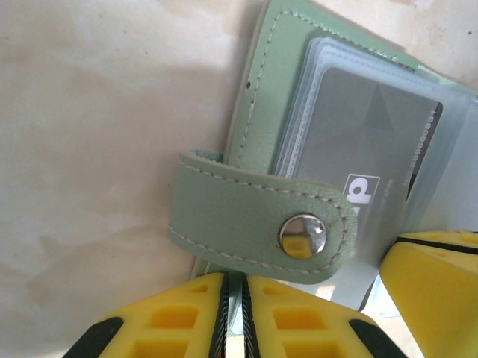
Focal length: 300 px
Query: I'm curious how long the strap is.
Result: Maybe 4 cm.
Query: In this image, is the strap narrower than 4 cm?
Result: yes
